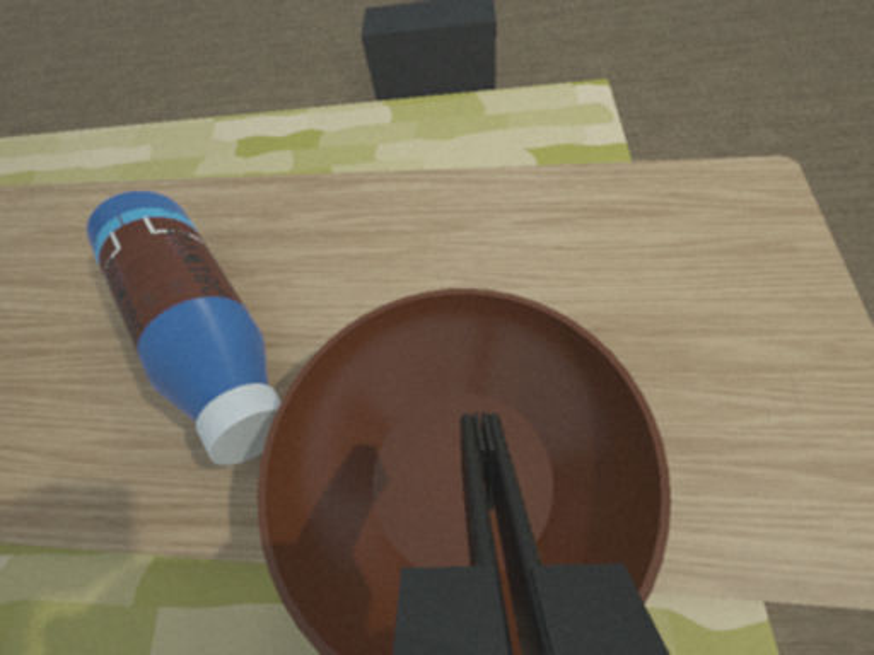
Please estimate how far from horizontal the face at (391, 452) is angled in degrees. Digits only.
0
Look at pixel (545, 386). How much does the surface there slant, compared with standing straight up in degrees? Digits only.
46
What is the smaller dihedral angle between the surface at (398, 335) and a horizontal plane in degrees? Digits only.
55
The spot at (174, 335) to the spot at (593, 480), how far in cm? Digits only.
16
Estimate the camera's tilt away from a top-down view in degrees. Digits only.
31
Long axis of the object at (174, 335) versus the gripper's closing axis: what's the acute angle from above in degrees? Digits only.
54
